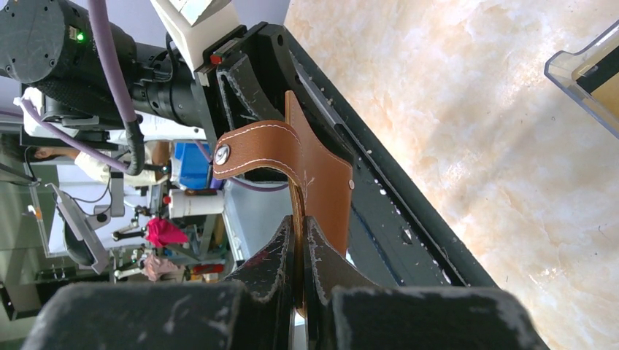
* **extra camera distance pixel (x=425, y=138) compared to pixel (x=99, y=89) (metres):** 0.137
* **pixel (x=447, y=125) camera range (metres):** 0.325
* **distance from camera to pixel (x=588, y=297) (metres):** 0.226
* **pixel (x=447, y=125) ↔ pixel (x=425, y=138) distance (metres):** 0.029
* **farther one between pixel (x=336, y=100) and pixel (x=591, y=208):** pixel (x=336, y=100)
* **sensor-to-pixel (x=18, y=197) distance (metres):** 3.780
